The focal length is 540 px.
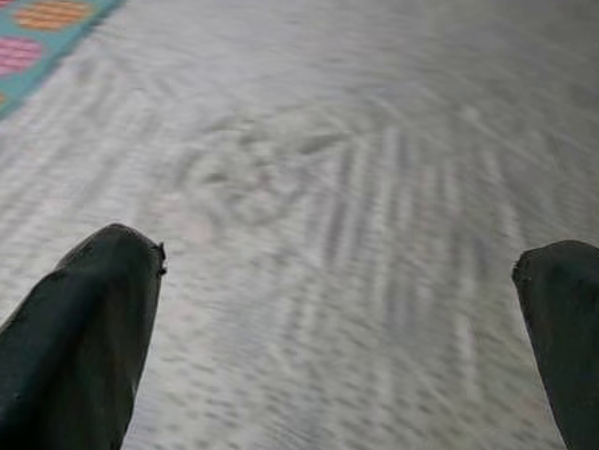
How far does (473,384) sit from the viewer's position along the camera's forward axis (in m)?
0.479

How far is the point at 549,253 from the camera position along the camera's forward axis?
0.314 ft

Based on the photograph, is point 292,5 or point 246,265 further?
point 292,5

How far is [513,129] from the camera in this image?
80.1 centimetres

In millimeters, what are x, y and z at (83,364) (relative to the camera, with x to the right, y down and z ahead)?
(-26, 17, 66)

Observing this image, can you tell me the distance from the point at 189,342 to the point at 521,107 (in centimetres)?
64.3

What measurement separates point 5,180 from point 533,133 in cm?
70.9

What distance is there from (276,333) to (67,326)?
44.5 centimetres

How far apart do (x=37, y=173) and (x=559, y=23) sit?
102.7 centimetres

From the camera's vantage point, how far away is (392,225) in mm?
622

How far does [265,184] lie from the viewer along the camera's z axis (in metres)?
0.659

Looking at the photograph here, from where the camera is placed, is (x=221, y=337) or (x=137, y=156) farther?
(x=137, y=156)

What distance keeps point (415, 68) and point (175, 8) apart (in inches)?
18.16

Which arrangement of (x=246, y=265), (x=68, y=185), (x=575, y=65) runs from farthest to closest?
(x=575, y=65) > (x=68, y=185) > (x=246, y=265)

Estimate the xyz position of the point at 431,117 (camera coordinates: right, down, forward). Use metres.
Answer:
(0.195, -0.157, 0.803)

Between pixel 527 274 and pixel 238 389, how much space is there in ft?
1.275

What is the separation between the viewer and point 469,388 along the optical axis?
47.6 centimetres

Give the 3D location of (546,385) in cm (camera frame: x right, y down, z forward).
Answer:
(4.4, 2.8, 9.6)

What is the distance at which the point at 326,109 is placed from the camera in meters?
0.794

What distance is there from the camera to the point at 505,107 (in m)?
0.846

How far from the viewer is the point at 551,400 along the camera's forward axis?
0.093 meters

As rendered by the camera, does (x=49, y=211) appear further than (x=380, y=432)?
Yes

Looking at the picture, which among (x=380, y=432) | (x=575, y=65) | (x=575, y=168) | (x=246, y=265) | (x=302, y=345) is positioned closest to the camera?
(x=380, y=432)
